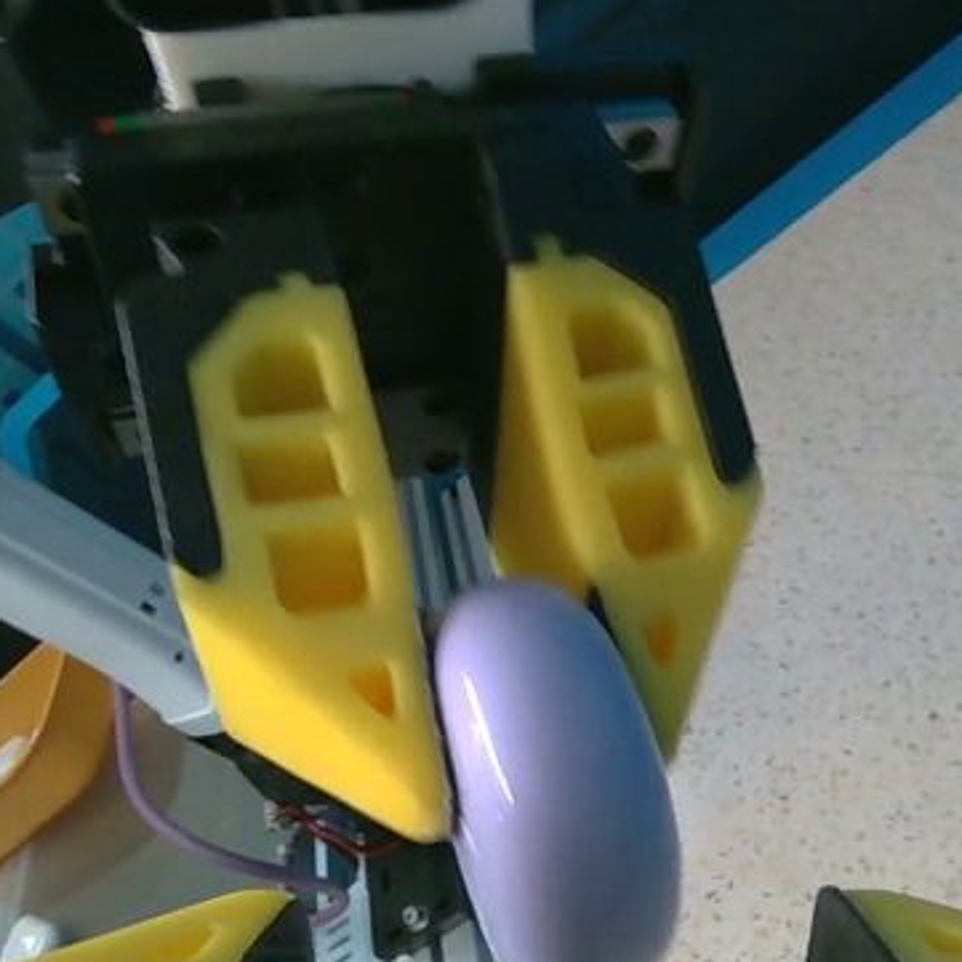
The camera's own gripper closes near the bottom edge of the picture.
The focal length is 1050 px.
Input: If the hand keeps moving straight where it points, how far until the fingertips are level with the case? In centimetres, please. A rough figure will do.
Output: 1 centimeter.
